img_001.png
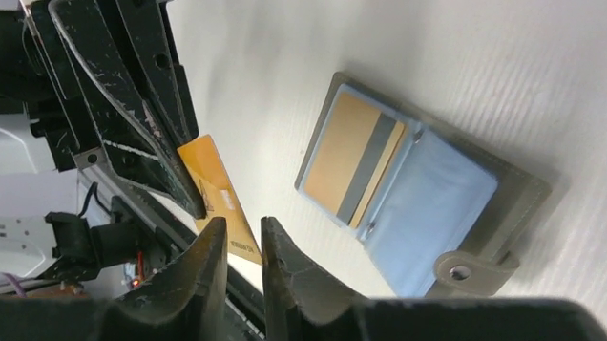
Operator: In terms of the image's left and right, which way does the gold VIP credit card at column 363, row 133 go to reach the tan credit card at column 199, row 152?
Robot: left
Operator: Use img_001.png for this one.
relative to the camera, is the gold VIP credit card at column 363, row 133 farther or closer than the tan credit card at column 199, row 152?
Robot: farther
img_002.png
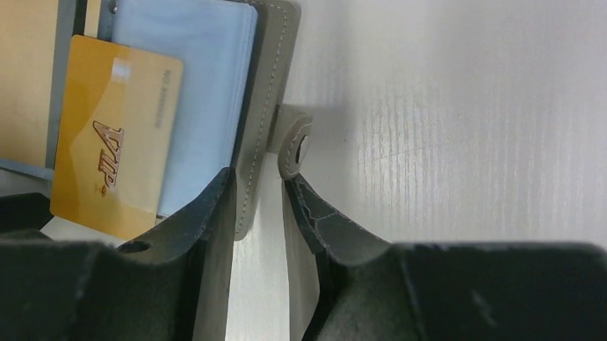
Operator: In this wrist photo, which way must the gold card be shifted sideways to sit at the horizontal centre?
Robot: right
